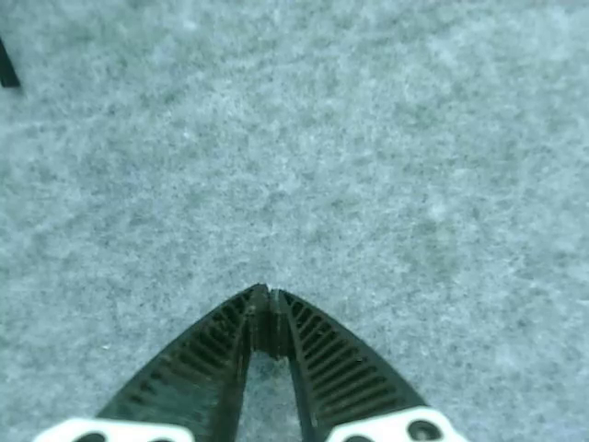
[request] Please compute the straight-line distance between point 483,185 and point 427,74. Answer in millimeters.
[reply] About 38 mm
[request] Estimate, in the real 3D scene, the distance from point 15,359 to point 313,133. Answer in millimeters.
[reply] About 120 mm
[request] Can you tell how far point 483,185 is from the camera, in millimeters?
[reply] About 126 mm
[request] What's the z-distance of point 15,359 from the camera, in millimeters?
[reply] About 134 mm
